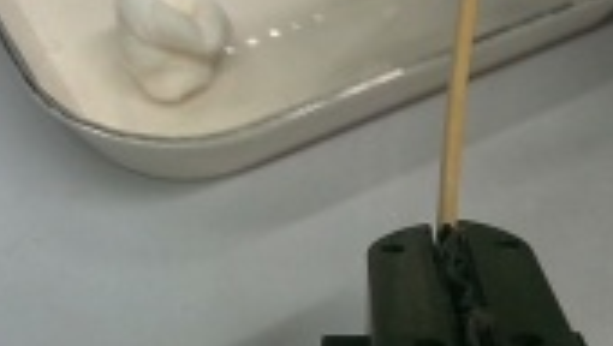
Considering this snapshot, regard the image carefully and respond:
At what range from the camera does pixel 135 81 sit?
0.163 meters

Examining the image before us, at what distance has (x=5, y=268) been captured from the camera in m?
0.141

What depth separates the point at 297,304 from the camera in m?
0.138

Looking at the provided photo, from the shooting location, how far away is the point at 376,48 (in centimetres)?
17.7

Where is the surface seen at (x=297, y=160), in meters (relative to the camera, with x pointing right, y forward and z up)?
(-0.001, 0.158, 0.002)

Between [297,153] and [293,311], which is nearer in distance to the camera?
[293,311]

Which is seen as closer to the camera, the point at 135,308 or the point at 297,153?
the point at 135,308

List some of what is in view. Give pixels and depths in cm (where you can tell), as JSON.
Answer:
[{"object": "shallow white tray", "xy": [362, 106], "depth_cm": 15.4}, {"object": "thin wooden stick", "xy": [470, 34]}]

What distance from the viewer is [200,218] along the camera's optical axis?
0.488 feet

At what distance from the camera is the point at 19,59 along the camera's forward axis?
146 mm

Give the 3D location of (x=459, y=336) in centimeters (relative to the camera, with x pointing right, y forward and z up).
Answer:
(1.6, 8.0, -1.7)

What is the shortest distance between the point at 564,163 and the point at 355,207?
0.150ft

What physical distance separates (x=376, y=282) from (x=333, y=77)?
0.088m

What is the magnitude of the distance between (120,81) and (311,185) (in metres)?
0.046

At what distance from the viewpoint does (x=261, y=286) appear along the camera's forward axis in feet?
0.459

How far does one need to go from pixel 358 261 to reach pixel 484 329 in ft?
0.219

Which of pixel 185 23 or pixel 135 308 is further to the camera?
pixel 185 23

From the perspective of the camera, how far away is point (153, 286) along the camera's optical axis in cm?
13.9
